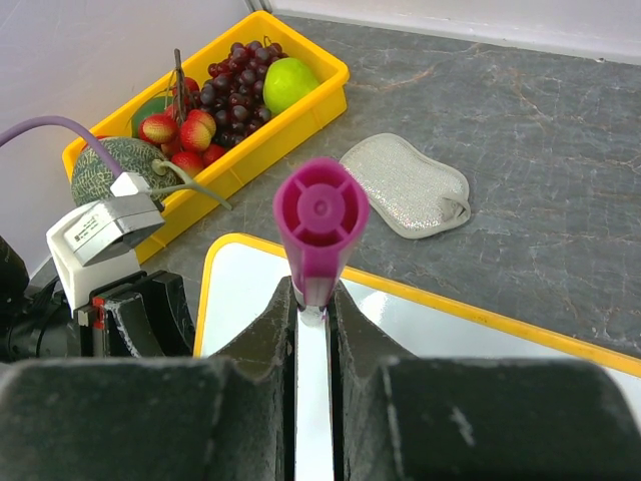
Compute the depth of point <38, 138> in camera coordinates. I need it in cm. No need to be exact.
56
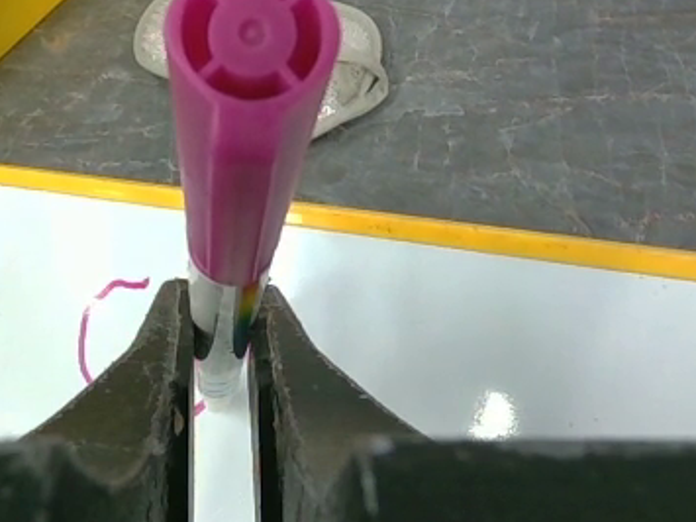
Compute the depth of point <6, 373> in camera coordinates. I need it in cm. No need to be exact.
22
